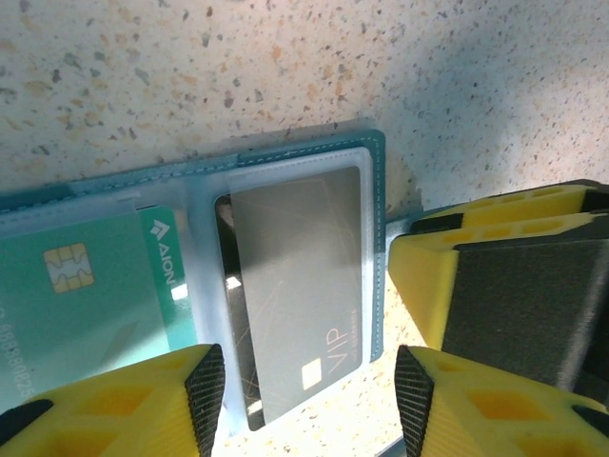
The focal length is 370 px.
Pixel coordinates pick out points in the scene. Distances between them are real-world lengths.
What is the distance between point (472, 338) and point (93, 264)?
106mm

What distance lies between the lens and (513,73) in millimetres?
182

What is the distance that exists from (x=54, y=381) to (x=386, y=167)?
128 mm

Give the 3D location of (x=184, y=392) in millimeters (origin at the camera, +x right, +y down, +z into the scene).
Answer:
(-22, 30, 67)

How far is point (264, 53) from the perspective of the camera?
0.356 feet

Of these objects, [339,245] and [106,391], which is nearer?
[106,391]

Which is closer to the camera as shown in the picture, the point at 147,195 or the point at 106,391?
the point at 106,391

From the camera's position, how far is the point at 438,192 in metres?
0.174

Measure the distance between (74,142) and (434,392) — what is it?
3.79 inches

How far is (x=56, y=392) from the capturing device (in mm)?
65

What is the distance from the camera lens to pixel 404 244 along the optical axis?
0.426 feet

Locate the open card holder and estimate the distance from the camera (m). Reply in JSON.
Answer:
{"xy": [376, 248], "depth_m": 0.151}

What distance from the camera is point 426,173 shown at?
0.543ft

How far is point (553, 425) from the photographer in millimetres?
56

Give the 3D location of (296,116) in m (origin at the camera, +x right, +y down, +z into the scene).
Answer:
(-0.003, -0.036, 0.120)

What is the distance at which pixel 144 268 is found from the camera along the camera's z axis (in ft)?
0.315

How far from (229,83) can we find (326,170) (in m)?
0.041

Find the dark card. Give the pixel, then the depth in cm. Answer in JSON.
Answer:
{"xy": [286, 238], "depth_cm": 12.2}

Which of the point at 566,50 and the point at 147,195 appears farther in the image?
the point at 566,50

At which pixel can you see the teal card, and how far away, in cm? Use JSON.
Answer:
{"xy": [85, 306], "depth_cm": 9.0}
